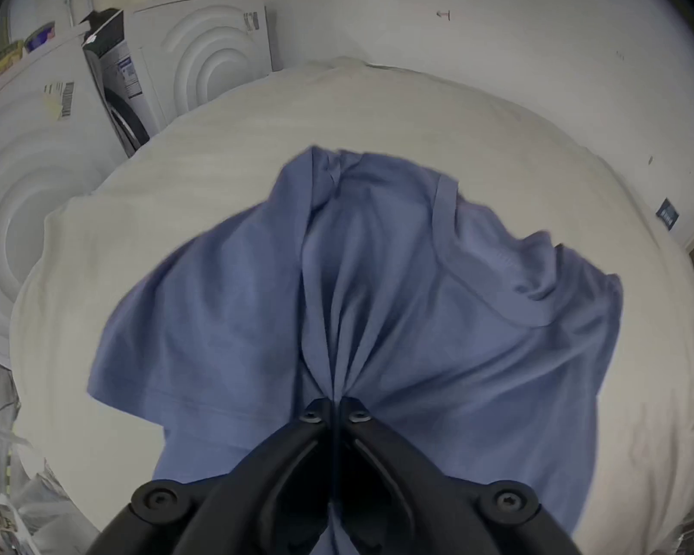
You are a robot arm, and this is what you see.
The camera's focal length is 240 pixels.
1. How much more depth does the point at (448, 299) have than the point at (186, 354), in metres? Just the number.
0.027
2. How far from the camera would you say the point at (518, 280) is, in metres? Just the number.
0.153
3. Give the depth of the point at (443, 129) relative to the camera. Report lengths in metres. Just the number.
0.298
